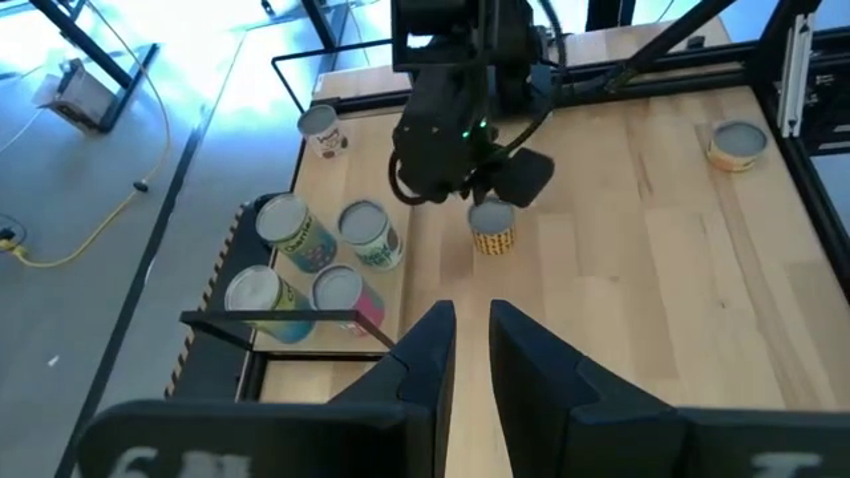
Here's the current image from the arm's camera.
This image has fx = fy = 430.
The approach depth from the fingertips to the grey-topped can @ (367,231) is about 39.8 cm.
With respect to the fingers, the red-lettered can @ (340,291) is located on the left.
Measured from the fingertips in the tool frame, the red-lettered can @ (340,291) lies 11.2 cm to the left, 16.2 cm down and 34.3 cm forward.
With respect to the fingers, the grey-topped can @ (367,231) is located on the left.
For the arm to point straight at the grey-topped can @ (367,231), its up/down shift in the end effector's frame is 10.9 cm down.
